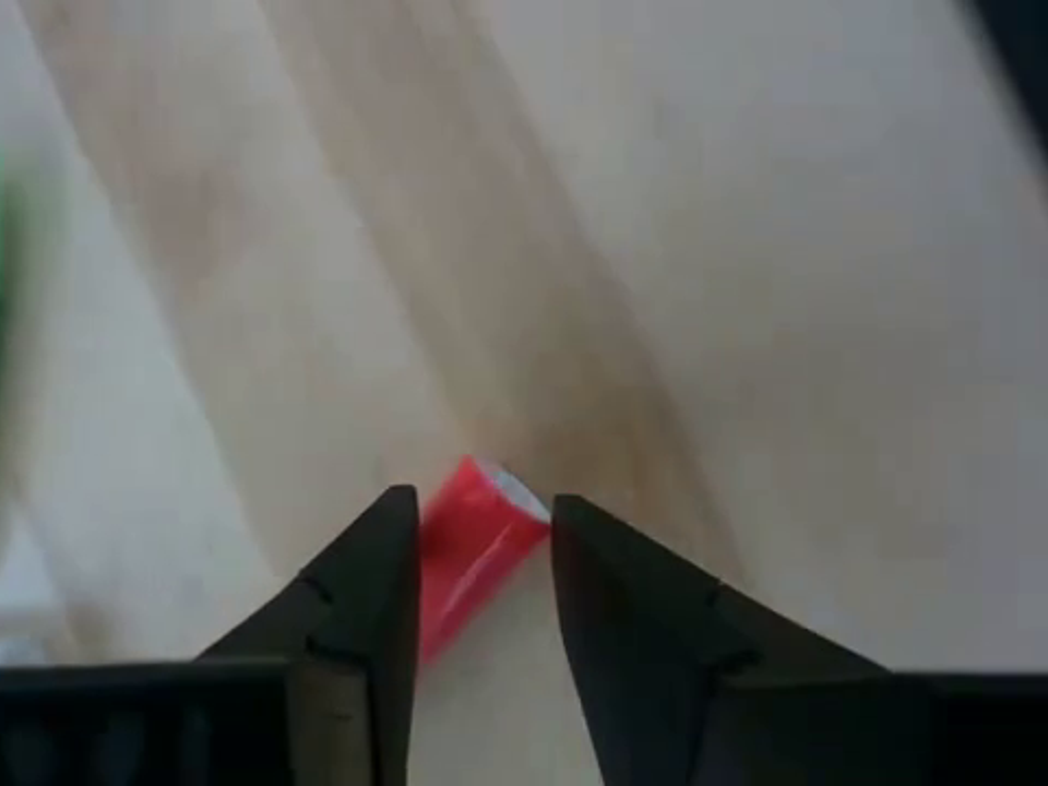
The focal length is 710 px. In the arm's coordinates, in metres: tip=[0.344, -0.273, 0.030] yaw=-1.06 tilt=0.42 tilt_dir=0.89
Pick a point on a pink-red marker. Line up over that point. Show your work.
Pink-red marker: pixel (463, 555)
Spot straight below the gripper: (499, 514)
Gap right in the picture ≈ -0.006 m
Gap up in the picture ≈ -0.007 m
Picture right, in the arm's axes = (cos(yaw), sin(yaw)) = (cos(-1.06), sin(-1.06)) = (0.489, -0.872)
Picture up, in the arm's axes = (-sin(yaw), cos(yaw)) = (0.872, 0.489)
Move = gap right × picture right + gap up × picture up = -0.006 × (0.489, -0.872) + (-0.007) × (0.872, 0.489) = (-0.009, 0.002) m
Target = tip + move = (0.344, -0.273) + (-0.009, 0.002) = (0.335, -0.271) m
Length of the move = √((-0.009)² + 0.002²) = 0.009 m
Lined up before the move (within 0.02 m)? 0.009 < 0.02, so yes
